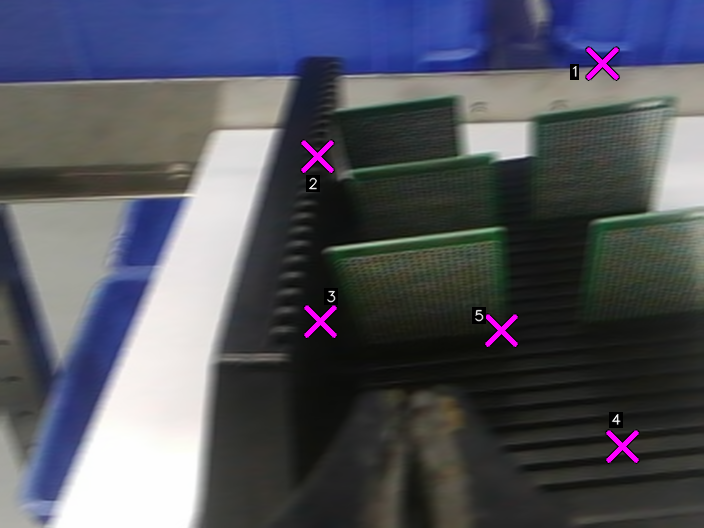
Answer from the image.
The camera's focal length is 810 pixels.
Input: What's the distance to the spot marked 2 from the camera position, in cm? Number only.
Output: 34.0
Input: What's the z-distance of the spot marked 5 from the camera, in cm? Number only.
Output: 33.1
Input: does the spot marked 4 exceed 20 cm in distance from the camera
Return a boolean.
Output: True
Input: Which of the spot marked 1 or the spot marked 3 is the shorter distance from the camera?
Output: spot marked 3
